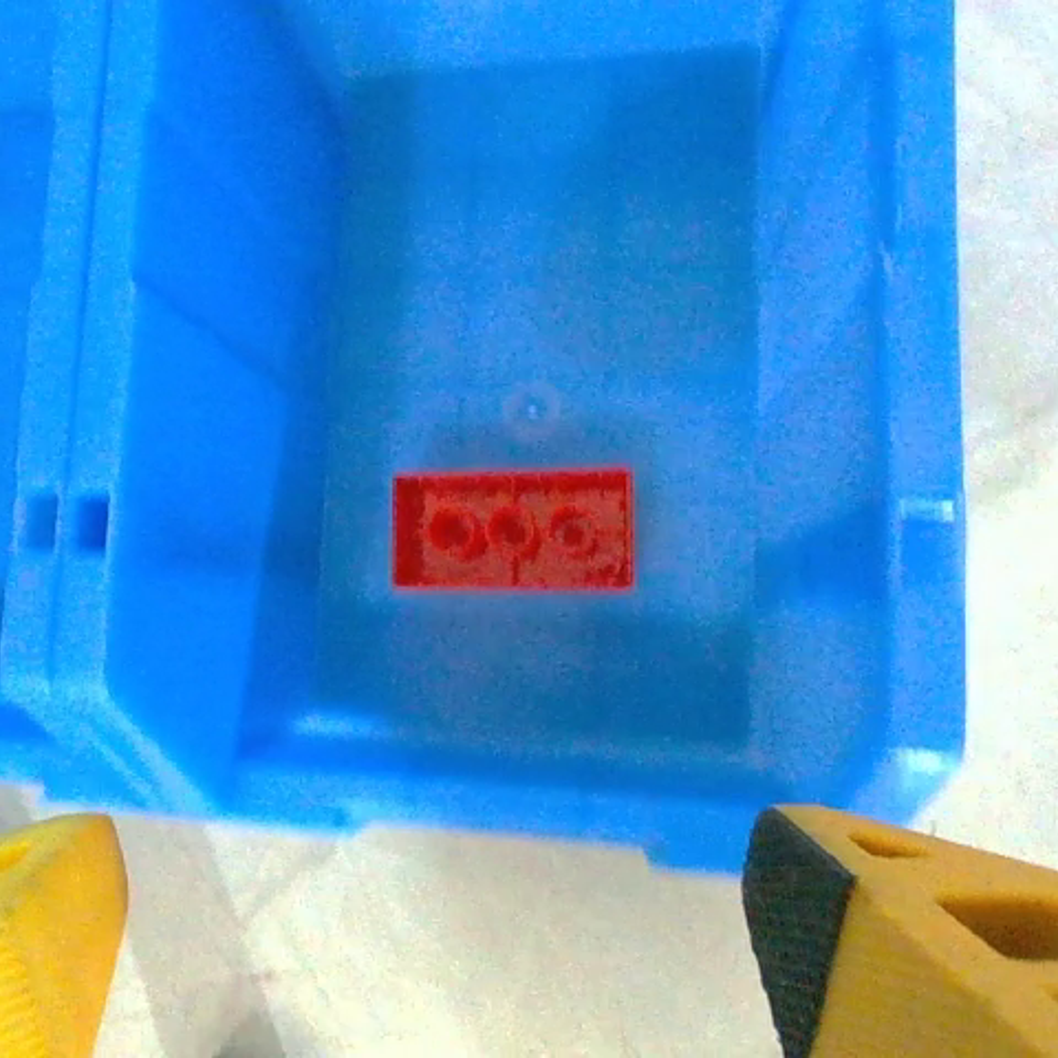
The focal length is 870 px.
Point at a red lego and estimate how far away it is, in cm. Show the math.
Location: (499, 530)
Edges: (393, 530), (631, 530)
Size in pixels = 631 - 393 = 238 px
True size ~ 6.3 cm
Distance from the camera = focal length * true size / size in pixels = 870 * 6.3 / 238 = 23.0 cm
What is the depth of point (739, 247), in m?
0.248
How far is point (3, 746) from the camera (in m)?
0.225
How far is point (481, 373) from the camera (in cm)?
26.0
